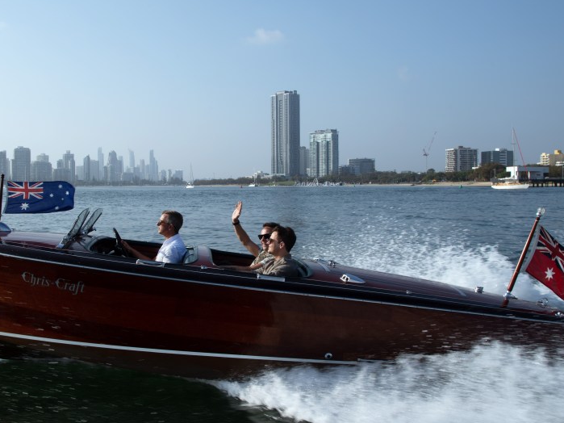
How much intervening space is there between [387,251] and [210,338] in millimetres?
9172

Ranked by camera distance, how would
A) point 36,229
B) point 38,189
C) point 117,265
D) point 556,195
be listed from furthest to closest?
point 556,195 > point 36,229 > point 38,189 > point 117,265

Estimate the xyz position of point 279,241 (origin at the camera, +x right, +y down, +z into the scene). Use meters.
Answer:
(-0.03, 0.30, 5.52)

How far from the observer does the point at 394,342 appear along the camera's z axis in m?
5.19

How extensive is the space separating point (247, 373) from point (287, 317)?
773 mm

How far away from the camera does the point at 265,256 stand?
582 centimetres

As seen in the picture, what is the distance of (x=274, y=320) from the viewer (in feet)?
16.7

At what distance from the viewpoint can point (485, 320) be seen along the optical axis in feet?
17.1

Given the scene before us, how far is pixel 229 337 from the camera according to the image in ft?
16.8

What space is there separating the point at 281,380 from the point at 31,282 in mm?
2504

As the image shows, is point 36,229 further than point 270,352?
Yes

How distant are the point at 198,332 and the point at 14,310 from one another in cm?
176

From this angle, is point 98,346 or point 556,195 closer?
point 98,346

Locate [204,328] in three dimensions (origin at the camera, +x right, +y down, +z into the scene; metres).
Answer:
(-0.71, 1.07, 5.09)

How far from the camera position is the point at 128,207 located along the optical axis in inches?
1540

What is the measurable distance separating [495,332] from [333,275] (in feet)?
5.12

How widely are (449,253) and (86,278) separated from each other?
32.6 feet

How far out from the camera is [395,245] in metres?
15.1

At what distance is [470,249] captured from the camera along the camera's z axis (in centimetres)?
1420

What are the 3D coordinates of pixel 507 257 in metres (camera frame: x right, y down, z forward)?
(5.08, 1.04, 12.91)

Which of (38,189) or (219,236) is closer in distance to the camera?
(38,189)

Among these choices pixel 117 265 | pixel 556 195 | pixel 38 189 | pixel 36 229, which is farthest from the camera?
pixel 556 195

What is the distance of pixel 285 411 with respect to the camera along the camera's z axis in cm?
513
